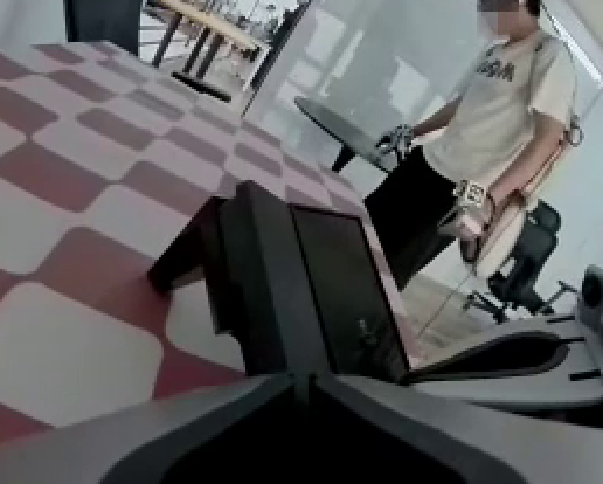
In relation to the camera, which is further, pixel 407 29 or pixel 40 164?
pixel 407 29

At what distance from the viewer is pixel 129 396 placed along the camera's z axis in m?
0.16

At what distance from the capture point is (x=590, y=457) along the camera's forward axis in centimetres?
4.9

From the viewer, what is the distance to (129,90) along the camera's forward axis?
0.44 meters

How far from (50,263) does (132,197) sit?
4.08 inches

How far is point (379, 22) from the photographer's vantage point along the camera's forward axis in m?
1.95

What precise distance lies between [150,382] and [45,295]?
0.07 metres

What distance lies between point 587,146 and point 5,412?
11.804ft

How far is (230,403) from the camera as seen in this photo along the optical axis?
9.0 cm

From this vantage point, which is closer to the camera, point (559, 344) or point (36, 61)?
point (559, 344)

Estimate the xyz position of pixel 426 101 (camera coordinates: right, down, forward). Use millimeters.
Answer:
(875, -965, 2258)

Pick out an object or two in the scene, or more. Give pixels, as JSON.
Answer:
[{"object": "black telephone", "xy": [300, 281]}]

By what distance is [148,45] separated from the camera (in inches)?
112.33

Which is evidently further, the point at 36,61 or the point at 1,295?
the point at 36,61

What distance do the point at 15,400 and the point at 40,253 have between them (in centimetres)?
9.2

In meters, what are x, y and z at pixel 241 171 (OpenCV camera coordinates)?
(-0.076, -0.088, 0.439)

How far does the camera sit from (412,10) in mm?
1911

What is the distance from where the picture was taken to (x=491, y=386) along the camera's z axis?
0.518 ft
